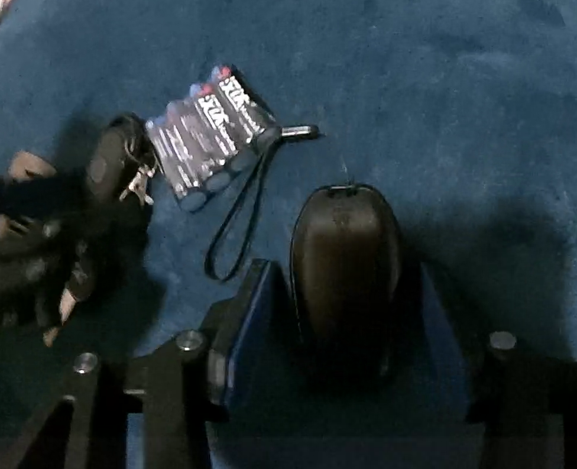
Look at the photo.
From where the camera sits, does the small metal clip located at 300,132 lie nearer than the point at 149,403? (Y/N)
N.
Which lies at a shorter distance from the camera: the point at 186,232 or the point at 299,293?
The point at 299,293.
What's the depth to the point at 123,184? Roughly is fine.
6 inches.
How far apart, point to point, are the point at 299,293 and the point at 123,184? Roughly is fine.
4 inches.
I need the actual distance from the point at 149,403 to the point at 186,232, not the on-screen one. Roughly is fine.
3 inches.
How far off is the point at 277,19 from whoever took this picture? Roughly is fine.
6 inches.
